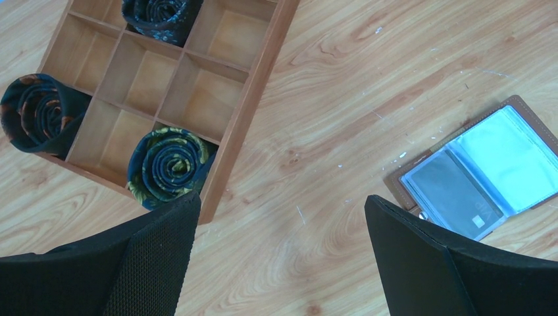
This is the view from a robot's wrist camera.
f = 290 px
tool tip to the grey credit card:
8.9 inches.
